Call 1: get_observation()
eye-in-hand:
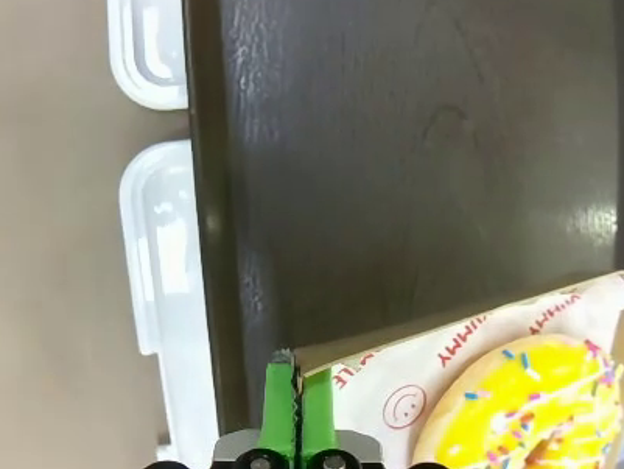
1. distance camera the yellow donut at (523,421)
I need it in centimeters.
Approximately 16.0 centimetres.
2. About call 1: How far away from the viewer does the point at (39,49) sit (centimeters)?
Approximately 42.0 centimetres.
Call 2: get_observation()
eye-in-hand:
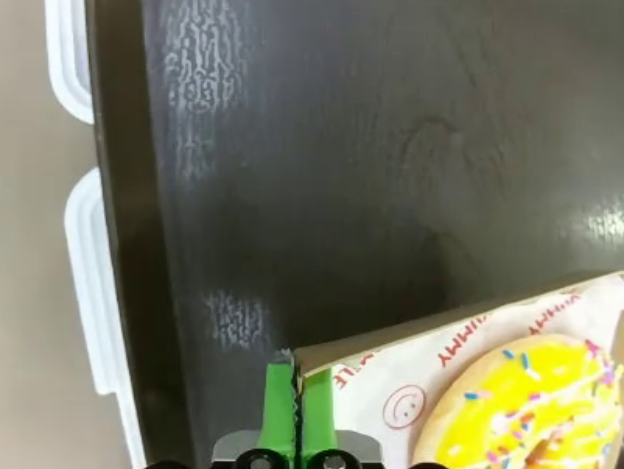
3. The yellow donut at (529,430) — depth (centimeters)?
Approximately 16.1 centimetres.
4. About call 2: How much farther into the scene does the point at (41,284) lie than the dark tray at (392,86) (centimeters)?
Approximately 20.1 centimetres.
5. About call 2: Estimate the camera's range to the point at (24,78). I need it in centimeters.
Approximately 38.5 centimetres.
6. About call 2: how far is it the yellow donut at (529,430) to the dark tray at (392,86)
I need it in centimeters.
Approximately 13.6 centimetres.
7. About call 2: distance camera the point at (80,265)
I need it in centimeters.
Approximately 39.6 centimetres.
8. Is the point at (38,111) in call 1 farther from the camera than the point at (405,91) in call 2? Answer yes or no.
Yes.
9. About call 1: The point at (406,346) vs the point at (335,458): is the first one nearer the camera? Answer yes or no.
No.
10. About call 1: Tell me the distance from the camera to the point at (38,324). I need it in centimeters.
Approximately 46.6 centimetres.
